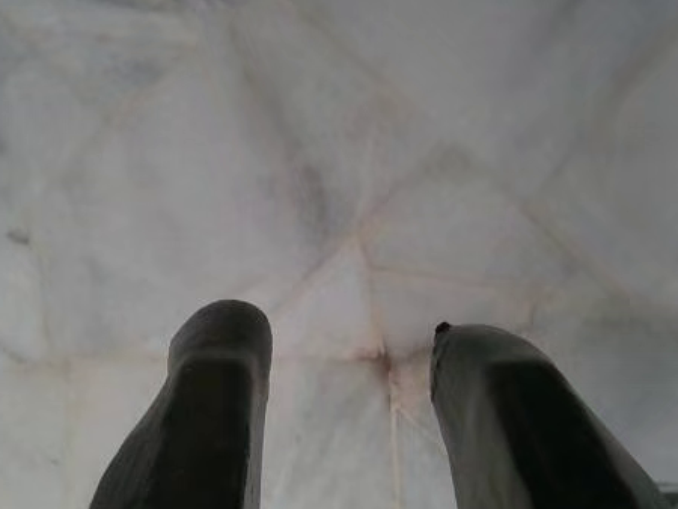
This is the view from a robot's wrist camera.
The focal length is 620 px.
Question: i need the depth for the spot at pixel (x=383, y=83)
Roughly is fine. Tell me briefly.
Answer: Looks like 28 in.

Question: Give the 3D distance separating the spot at pixel (x=161, y=282) and the spot at pixel (x=42, y=208). Roughly is fine. Tell me briefly.
Answer: roughly 8 in

Question: depth from camera for the spot at pixel (x=73, y=383)
Roughly is fine. Answer in a sentence.
Answer: The camera is 27 in from the spot at pixel (x=73, y=383).

Question: Using depth, how far is the spot at pixel (x=73, y=383) from the spot at pixel (x=208, y=148)? Roughly is fine. Tell me briefly.
Answer: About 13 in.

Question: What is the distance between the camera and the spot at pixel (x=0, y=259)? Roughly is fine. Answer in a sentence.
Answer: The depth is 29 in.

Question: Let me know the depth of the spot at pixel (x=42, y=208). Roughly is fine. Tell me briefly.
Answer: 30 in, roughly.

Question: How far is the spot at pixel (x=109, y=384) from where the picture was taken? Roughly is fine. Tell me briefly.
Answer: Estimated at 27 in.

